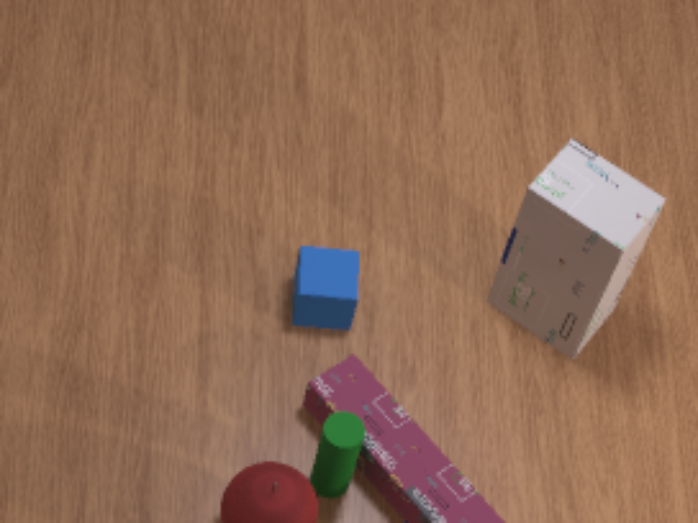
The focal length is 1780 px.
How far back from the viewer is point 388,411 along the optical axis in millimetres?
1448

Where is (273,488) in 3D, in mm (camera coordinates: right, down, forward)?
(-57, 171, 1354)

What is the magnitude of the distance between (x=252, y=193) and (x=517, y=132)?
266 mm

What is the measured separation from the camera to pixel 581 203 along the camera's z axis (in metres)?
1.429

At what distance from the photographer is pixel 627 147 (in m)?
1.694

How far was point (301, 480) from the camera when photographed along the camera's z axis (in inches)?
54.04

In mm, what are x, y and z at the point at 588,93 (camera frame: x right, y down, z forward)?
(233, -164, 1726)

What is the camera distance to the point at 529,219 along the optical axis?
145.6 centimetres

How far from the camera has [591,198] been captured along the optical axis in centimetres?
143.3

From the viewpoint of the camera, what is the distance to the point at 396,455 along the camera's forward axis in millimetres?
1426

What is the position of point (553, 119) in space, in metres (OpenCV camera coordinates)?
(0.195, -0.136, 1.701)

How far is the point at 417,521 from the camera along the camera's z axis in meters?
1.416

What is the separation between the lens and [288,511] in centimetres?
135.3
